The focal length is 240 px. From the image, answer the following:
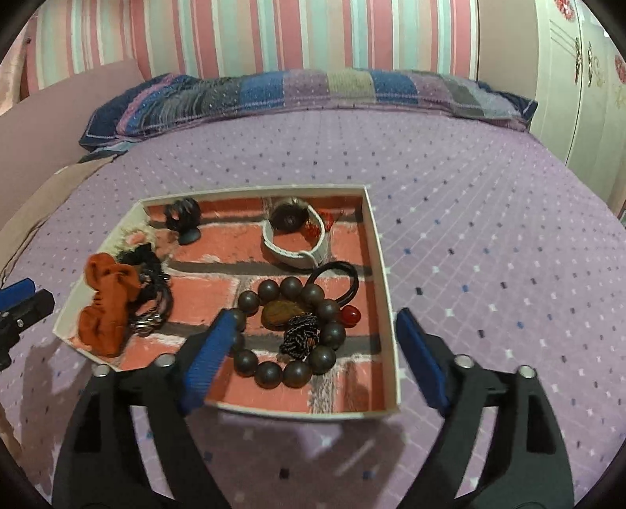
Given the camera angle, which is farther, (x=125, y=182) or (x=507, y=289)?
(x=125, y=182)

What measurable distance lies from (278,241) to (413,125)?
1.936 ft

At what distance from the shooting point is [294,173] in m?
0.375

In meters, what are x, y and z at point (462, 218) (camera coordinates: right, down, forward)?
(0.201, -0.047, 0.281)

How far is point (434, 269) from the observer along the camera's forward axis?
22.7 cm

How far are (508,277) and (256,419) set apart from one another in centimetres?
28.0

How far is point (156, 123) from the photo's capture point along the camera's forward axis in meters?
0.771

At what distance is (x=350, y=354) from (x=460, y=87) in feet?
3.868

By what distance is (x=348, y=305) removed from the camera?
0.622 ft

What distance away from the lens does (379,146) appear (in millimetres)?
456

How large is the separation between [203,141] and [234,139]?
12.5cm

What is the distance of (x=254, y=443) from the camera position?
0.410ft

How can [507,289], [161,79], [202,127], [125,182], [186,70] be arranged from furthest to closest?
[186,70]
[161,79]
[202,127]
[125,182]
[507,289]

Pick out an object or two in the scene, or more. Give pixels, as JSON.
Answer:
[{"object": "hair tie", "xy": [335, 281]}, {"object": "bead bracelet", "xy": [288, 332]}]

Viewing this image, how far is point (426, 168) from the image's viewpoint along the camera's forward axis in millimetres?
383

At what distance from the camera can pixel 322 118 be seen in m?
0.646

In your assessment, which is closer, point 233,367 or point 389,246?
point 233,367

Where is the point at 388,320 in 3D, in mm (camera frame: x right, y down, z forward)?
(53, 46, 160)
